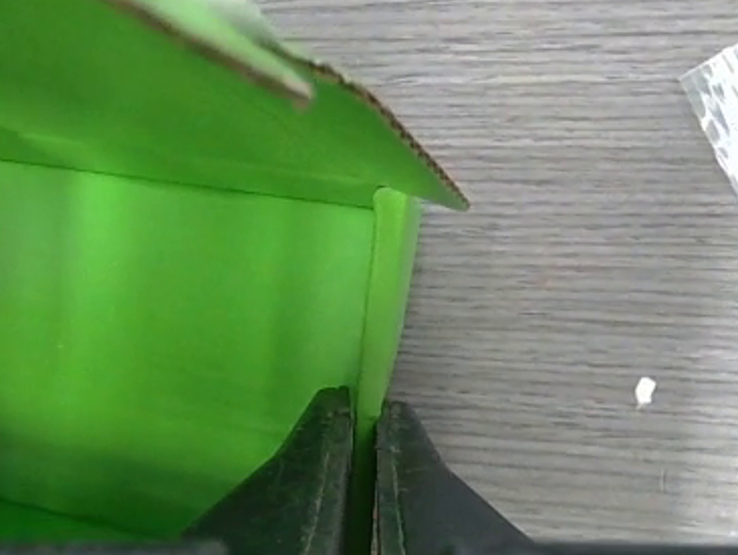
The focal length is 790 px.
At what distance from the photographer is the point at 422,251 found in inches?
6.34

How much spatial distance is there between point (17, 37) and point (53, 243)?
0.316 ft

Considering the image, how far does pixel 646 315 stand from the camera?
15.2 centimetres

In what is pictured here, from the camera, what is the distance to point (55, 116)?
0.120 meters

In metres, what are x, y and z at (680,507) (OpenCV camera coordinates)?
(0.059, 0.044, 0.147)

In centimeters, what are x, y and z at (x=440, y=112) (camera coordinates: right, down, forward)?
(1.5, -3.4, 16.4)

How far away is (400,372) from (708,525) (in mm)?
66

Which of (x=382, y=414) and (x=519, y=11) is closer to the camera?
(x=382, y=414)

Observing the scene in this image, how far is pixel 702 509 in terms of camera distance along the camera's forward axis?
0.478 ft

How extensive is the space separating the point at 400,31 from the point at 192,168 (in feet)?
0.177

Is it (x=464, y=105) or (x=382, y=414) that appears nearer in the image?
(x=382, y=414)

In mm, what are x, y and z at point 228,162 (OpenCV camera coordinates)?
(-23, -19, 134)

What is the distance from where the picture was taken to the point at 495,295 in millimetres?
158

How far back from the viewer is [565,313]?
15.5 cm

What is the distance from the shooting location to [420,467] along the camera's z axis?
106mm

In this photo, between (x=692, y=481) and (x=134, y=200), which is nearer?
(x=692, y=481)

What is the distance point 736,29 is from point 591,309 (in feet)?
0.201

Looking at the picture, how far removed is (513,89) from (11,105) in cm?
9.4

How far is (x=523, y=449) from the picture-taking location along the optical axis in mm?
153

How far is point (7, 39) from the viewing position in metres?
0.085

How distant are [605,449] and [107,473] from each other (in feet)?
0.338
